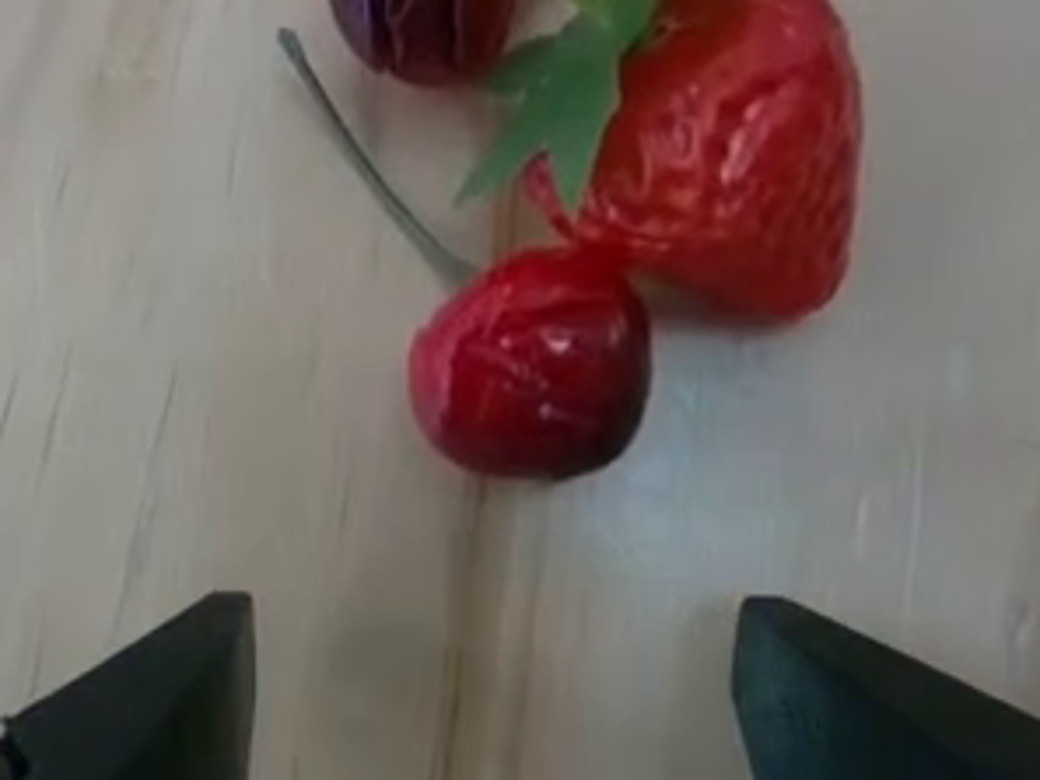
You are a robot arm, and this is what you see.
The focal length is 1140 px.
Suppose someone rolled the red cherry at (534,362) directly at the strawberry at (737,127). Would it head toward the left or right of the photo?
right
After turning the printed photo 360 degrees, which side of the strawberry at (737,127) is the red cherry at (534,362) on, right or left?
left
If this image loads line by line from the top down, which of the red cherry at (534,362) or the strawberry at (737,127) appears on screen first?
the strawberry
